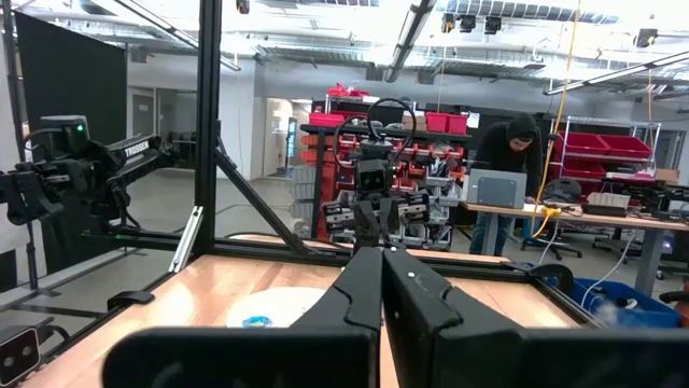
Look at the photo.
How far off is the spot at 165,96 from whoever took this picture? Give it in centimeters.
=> about 464.5 cm
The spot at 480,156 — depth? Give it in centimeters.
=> about 252.8 cm
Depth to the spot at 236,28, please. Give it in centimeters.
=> about 425.8 cm
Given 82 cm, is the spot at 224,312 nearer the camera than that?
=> yes
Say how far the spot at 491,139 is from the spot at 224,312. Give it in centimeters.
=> about 239.9 cm
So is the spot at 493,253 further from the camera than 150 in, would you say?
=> no
